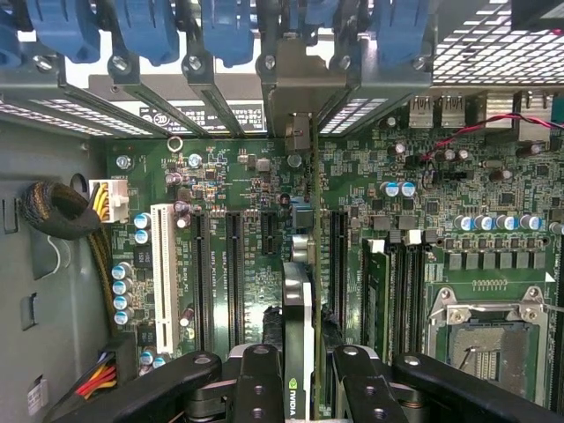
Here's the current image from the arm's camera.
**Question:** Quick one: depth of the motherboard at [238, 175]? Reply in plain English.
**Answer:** Depth: 205 mm.

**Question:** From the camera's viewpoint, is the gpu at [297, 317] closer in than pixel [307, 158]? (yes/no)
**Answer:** yes

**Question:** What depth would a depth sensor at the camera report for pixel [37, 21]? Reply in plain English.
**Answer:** 80 mm from the camera.

